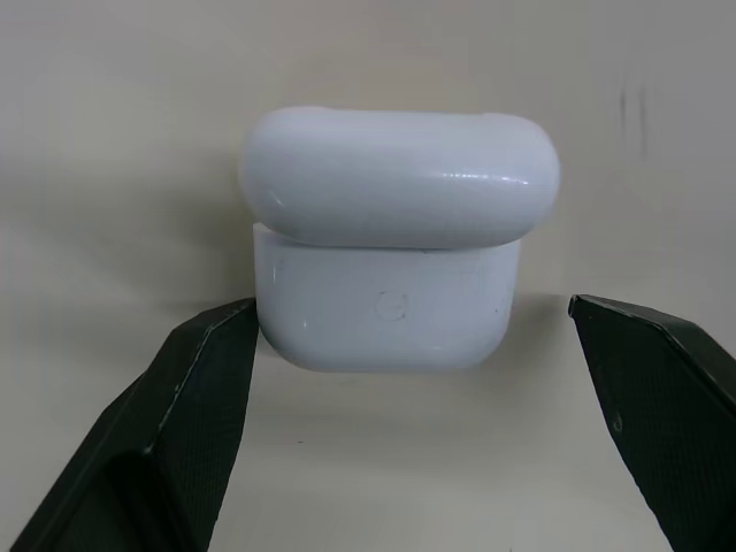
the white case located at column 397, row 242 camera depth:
7.7 cm
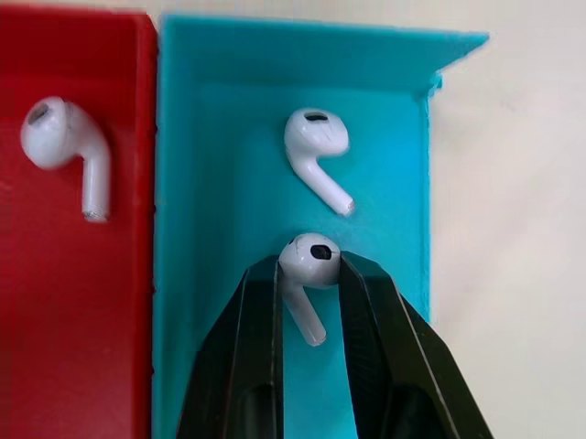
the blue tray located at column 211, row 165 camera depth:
11.4 cm
